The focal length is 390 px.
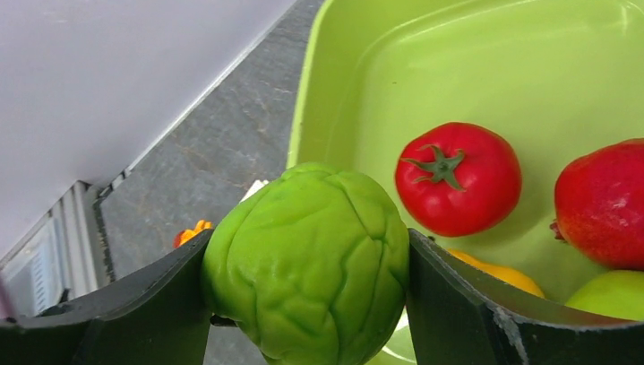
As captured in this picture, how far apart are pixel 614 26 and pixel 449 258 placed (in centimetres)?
29.5

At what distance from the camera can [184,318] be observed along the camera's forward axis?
10.3cm

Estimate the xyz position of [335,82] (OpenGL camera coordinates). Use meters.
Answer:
(0.012, 0.091, -0.354)

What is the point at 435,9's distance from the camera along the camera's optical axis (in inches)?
14.12

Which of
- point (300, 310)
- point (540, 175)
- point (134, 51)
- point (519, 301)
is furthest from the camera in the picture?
point (134, 51)

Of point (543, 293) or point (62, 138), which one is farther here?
point (62, 138)

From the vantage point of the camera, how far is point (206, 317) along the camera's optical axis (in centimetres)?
12.2

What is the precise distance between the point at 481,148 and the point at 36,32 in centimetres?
50.2

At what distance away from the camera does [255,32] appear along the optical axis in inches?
22.97

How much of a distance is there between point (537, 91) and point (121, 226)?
50.5 centimetres

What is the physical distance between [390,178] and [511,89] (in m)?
0.121

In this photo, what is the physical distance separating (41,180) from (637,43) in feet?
2.381

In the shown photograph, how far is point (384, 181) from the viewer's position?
344 mm

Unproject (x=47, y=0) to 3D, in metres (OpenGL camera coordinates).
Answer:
(-0.309, 0.205, -0.430)

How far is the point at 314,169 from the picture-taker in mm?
127

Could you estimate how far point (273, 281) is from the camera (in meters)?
0.102

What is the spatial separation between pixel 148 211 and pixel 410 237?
17.63 inches

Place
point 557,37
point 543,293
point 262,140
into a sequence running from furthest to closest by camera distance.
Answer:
point 262,140
point 557,37
point 543,293

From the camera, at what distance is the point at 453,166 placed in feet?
0.823

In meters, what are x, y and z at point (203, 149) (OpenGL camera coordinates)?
(-0.149, 0.042, -0.484)

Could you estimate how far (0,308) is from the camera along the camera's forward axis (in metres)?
0.581

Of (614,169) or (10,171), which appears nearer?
(614,169)
